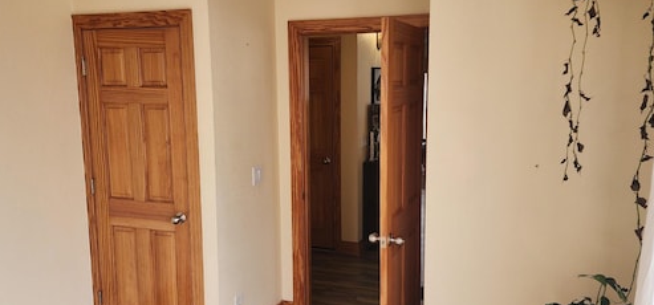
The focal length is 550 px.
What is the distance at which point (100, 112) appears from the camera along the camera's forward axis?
325cm

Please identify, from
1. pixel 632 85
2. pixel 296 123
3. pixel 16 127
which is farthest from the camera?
pixel 296 123

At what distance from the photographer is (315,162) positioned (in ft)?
17.8

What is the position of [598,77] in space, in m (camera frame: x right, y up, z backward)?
(1.11, 0.31, -2.28)

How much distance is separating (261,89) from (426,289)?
1.65 metres

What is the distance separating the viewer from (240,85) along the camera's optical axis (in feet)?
10.8

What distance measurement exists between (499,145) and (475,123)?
0.46ft

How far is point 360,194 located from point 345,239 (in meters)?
0.47

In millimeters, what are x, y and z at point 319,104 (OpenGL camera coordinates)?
(-79, 472, -5367)

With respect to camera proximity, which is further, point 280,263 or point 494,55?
point 280,263

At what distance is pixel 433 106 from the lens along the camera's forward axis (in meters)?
2.54

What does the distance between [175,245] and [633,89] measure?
245 cm

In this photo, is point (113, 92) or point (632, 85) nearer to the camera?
point (632, 85)

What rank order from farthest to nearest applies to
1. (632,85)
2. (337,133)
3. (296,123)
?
1. (337,133)
2. (296,123)
3. (632,85)

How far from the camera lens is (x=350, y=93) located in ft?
17.4

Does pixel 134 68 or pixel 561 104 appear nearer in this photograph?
pixel 561 104

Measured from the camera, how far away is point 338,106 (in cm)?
533

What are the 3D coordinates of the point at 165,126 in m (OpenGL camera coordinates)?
(-0.93, 0.15, -3.12)

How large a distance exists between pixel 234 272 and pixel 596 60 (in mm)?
2223

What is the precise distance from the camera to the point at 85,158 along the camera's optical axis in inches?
129

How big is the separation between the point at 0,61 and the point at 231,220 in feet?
4.82

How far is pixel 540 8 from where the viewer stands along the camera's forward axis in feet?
7.66

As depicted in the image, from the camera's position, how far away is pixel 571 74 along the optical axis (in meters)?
2.31
